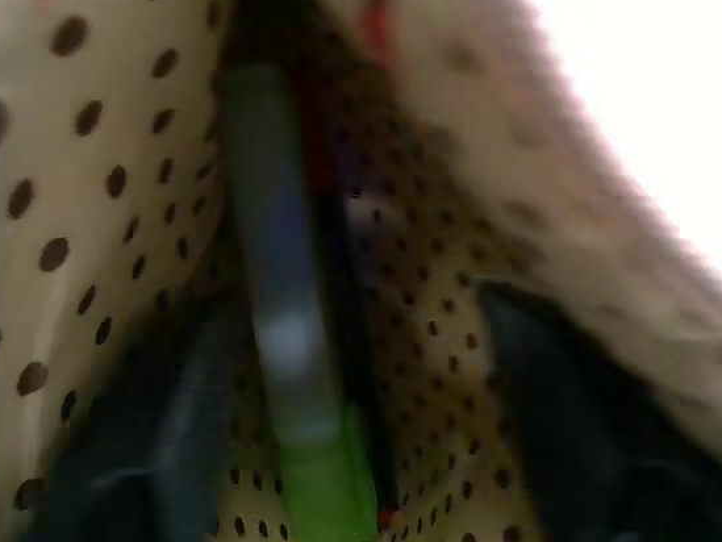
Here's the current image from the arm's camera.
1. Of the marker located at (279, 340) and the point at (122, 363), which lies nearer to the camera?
The nearer one is the point at (122, 363).
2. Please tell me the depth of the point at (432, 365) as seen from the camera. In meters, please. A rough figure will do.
About 0.14 meters.
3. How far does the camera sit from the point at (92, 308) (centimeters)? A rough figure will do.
The point at (92, 308) sits about 7 centimeters away.
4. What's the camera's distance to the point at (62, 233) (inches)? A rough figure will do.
Close to 2 inches.
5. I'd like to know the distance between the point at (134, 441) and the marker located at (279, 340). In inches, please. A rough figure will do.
Around 2 inches, point to point.
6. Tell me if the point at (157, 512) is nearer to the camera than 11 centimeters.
Yes
